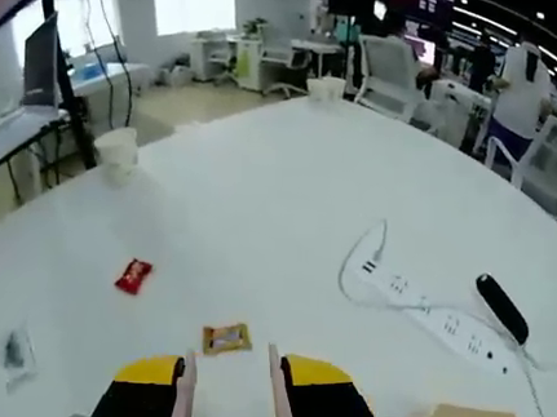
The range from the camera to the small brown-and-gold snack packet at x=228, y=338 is 22.4 cm.
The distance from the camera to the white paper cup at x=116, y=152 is 37.0 cm.
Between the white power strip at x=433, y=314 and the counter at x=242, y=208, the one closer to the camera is the white power strip.
